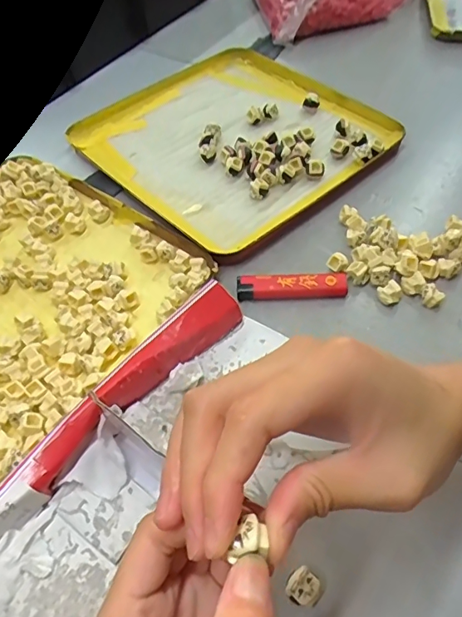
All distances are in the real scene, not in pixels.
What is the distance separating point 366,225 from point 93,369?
0.762 feet

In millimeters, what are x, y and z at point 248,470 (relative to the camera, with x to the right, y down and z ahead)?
(6, 53, 160)

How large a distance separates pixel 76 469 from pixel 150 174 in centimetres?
27.0

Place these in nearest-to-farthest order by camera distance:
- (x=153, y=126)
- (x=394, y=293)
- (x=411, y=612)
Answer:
(x=411, y=612) → (x=394, y=293) → (x=153, y=126)

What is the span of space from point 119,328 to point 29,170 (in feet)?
0.64

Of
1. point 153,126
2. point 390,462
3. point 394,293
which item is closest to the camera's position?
point 390,462

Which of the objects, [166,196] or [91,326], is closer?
[91,326]

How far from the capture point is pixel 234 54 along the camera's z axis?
0.55m

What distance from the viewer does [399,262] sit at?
35.8 centimetres

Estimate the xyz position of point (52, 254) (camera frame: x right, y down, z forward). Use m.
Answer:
(-0.142, -0.043, 0.390)

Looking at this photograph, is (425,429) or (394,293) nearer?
(425,429)

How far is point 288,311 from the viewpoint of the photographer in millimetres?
347

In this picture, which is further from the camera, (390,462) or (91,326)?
(91,326)

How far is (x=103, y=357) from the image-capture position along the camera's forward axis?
32.2cm

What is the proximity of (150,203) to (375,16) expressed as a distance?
41.4 centimetres

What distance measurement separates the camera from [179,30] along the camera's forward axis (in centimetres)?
68.1

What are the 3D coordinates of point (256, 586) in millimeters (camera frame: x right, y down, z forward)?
(8, 85, 150)

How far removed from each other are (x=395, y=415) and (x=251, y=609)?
79mm

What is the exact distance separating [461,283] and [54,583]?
0.32 meters

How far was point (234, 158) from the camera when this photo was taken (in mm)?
433

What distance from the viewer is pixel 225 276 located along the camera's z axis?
37.1cm

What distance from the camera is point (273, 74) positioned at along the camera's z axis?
1.744ft

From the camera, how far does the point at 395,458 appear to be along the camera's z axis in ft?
0.57
